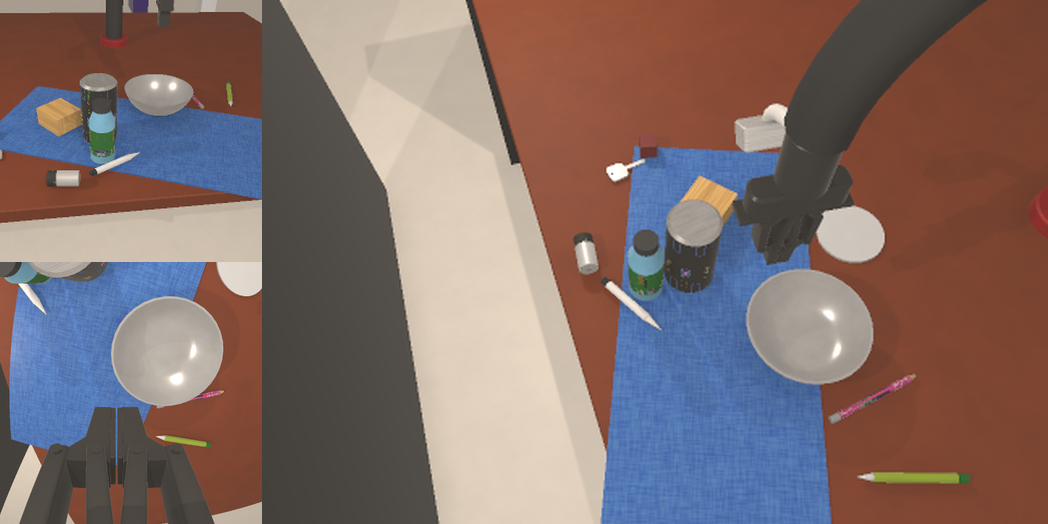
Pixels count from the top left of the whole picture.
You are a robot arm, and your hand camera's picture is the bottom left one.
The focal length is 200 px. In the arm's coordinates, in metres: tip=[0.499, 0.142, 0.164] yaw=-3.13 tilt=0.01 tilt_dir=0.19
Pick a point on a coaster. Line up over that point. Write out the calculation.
Coaster: pixel (241, 270)
Where the gripper would land: (117, 341)
Gap right in the image ≈ 0.185 m
Gap up in the image ≈ 0.118 m
Image right, in the arm's axes = (cos(yaw), sin(yaw)) = (cos(-3.13), sin(-3.13)) = (-1.000, -0.012)
Image up, in the arm's axes = (-sin(yaw), cos(yaw)) = (0.012, -1.000)
Move = gap right × image right + gap up × image up = 0.185 × (-1.000, -0.012) + 0.118 × (0.012, -1.000) = (-0.184, -0.120) m
Target = tip + move = (0.499, 0.142) + (-0.184, -0.120) = (0.315, 0.022) m
Length of the move = √((-0.184)² + (-0.120)²) = 0.220 m
Lined up before the move (within 0.02 m)? 0.220 ≥ 0.02, so no
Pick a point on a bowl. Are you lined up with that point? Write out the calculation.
Bowl: pixel (167, 351)
Where the gripper would land: (117, 341)
Gap right in the image ≈ 0.074 m
Gap up in the image ≈ -0.021 m
Image right, in the arm's axes = (cos(yaw), sin(yaw)) = (cos(-3.13), sin(-3.13)) = (-1.000, -0.012)
Image up, in the arm's axes = (-sin(yaw), cos(yaw)) = (0.012, -1.000)
Move = gap right × image right + gap up × image up = 0.074 × (-1.000, -0.012) + (-0.021) × (0.012, -1.000) = (-0.074, 0.020) m
Target = tip + move = (0.499, 0.142) + (-0.074, 0.020) = (0.425, 0.162) m
Length of the move = √((-0.074)² + 0.020²) = 0.077 m
Lined up (within 0.02 m)? 0.077 ≥ 0.02, so no
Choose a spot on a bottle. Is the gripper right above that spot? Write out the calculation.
Bottle: pixel (15, 267)
Where the gripper would land: (117, 341)
Gap right in the image ≈ -0.093 m
Gap up in the image ≈ 0.096 m
Image right, in the arm's axes = (cos(yaw), sin(yaw)) = (cos(-3.13), sin(-3.13)) = (-1.000, -0.012)
Image up, in the arm's axes = (-sin(yaw), cos(yaw)) = (0.012, -1.000)
Move = gap right × image right + gap up × image up = -0.093 × (-1.000, -0.012) + 0.096 × (0.012, -1.000) = (0.094, -0.095) m
Target = tip + move = (0.499, 0.142) + (0.094, -0.095) = (0.593, 0.047) m
Length of the move = √(0.094² + (-0.095)²) = 0.134 m
Lined up (within 0.02 m)? 0.134 ≥ 0.02, so no
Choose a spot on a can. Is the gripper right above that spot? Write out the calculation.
Can: pixel (68, 263)
Where the gripper would land: (117, 341)
Gap right in the image ≈ -0.038 m
Gap up in the image ≈ 0.090 m
Image right, in the arm's axes = (cos(yaw), sin(yaw)) = (cos(-3.13), sin(-3.13)) = (-1.000, -0.012)
Image up, in the arm's axes = (-sin(yaw), cos(yaw)) = (0.012, -1.000)
Move = gap right × image right + gap up × image up = -0.038 × (-1.000, -0.012) + 0.090 × (0.012, -1.000) = (0.039, -0.090) m
Target = tip + move = (0.499, 0.142) + (0.039, -0.090) = (0.538, 0.052) m
Length of the move = √(0.039² + (-0.090)²) = 0.098 m
Lined up (within 0.02 m)? 0.098 ≥ 0.02, so no
